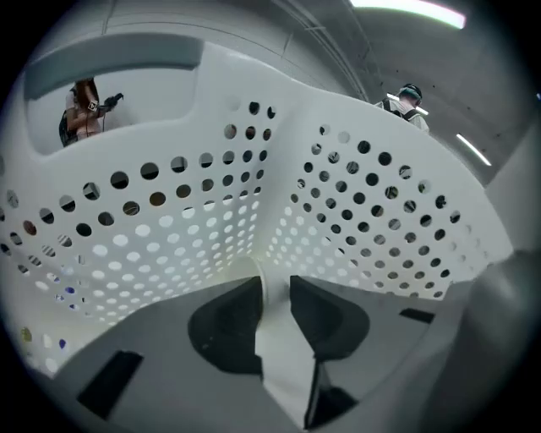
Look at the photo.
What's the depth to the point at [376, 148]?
8.7 cm

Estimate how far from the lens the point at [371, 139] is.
8.7 cm

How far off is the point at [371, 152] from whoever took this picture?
9.2 cm

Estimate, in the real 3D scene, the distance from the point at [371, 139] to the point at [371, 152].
1.1 cm

